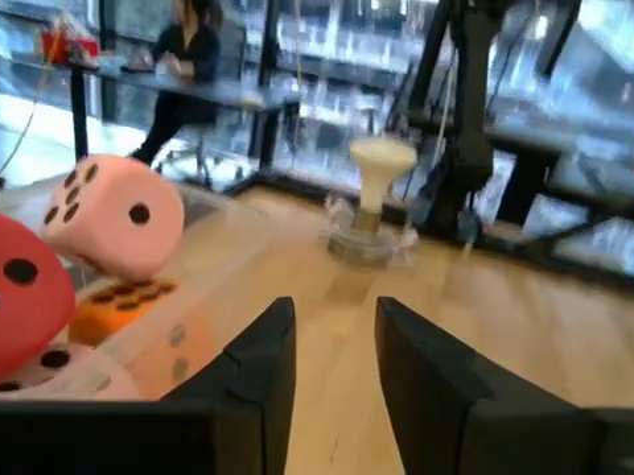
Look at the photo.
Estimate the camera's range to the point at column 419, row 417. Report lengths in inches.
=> 3.0
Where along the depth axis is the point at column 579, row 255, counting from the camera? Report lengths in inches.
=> 26.8
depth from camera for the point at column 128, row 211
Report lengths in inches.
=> 12.1
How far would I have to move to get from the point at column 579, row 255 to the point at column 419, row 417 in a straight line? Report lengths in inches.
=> 28.2
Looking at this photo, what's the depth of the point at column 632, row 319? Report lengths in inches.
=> 21.3
